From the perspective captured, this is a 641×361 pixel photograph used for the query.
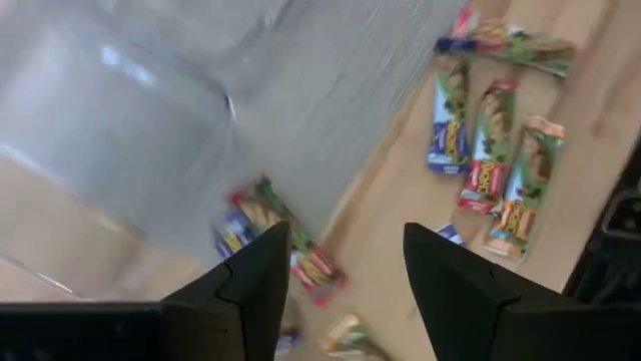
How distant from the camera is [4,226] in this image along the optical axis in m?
0.28

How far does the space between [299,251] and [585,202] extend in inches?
11.73

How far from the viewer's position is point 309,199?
0.30 meters

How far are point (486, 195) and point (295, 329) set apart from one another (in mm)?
220

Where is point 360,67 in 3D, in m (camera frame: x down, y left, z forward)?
(-0.114, -0.037, 0.320)

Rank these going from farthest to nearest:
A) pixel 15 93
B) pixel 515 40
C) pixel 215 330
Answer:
1. pixel 515 40
2. pixel 15 93
3. pixel 215 330

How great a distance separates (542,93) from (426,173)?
0.511 feet

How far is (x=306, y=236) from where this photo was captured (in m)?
0.30

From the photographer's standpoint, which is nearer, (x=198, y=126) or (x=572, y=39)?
(x=198, y=126)

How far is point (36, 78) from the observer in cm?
28.8

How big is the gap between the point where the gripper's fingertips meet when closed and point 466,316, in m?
0.05

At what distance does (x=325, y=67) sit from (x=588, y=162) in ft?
0.96

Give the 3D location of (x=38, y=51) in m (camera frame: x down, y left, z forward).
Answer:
(-0.119, 0.257, 0.290)

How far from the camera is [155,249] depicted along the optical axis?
287 millimetres

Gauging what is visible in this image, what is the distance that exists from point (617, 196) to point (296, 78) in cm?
33.9

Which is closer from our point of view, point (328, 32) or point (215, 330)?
point (215, 330)

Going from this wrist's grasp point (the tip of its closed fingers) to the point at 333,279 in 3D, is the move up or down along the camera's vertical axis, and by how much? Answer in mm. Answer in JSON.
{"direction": "down", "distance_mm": 70}

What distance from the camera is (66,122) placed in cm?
28.8

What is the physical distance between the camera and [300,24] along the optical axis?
1.041ft

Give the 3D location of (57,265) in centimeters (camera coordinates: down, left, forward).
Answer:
(7.1, 23.0, 27.8)

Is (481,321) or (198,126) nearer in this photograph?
(481,321)

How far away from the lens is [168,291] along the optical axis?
0.938ft

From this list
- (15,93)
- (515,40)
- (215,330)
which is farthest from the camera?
(515,40)

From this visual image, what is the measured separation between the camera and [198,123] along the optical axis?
0.30m

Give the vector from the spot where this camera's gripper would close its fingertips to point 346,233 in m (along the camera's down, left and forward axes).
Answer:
(0.028, -0.012, 0.197)

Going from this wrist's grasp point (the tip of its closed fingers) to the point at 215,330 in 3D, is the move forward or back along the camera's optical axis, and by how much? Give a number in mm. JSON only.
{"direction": "back", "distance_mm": 62}

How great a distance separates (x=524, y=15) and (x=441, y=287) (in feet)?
1.25
